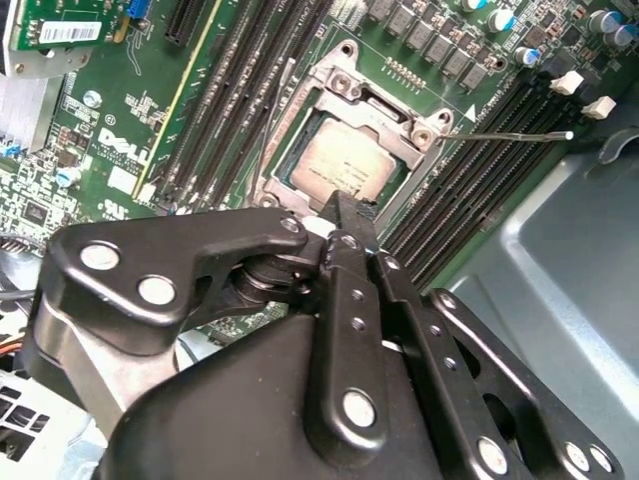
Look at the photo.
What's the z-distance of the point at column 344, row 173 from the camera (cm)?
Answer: About 19.6 centimeters.
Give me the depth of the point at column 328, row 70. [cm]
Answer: 17.9 centimeters or so.
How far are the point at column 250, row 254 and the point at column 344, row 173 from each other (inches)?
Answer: My estimate is 4.2 inches.
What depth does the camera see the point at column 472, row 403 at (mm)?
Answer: I'd say 76 millimeters.
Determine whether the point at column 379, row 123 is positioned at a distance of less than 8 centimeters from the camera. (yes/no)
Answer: no
